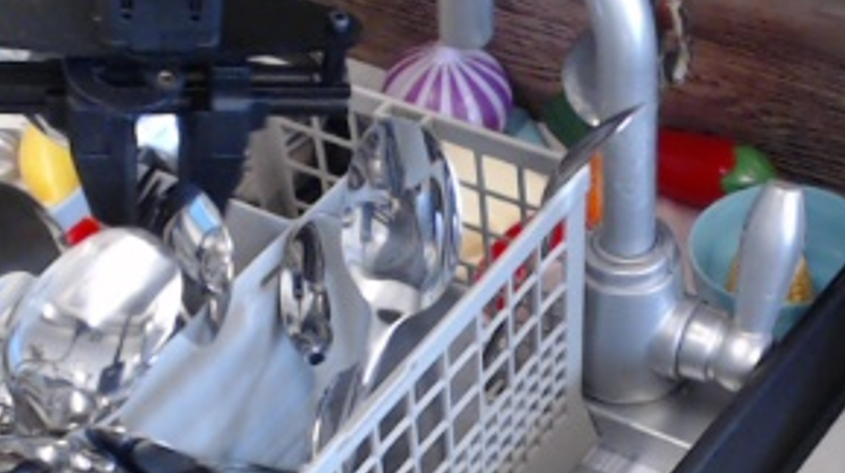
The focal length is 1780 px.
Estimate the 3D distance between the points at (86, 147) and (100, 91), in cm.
1.7
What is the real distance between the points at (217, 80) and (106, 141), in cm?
3.3
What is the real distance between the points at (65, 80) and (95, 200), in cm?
3.8
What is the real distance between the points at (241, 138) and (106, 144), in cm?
3.4
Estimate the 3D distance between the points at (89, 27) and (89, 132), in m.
0.028
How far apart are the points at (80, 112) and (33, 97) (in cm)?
1.5
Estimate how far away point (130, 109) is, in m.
0.465
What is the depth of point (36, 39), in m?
0.437
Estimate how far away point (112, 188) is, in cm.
47.5
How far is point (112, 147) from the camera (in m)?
0.462
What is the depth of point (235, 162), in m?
0.476
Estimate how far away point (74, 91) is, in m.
0.449
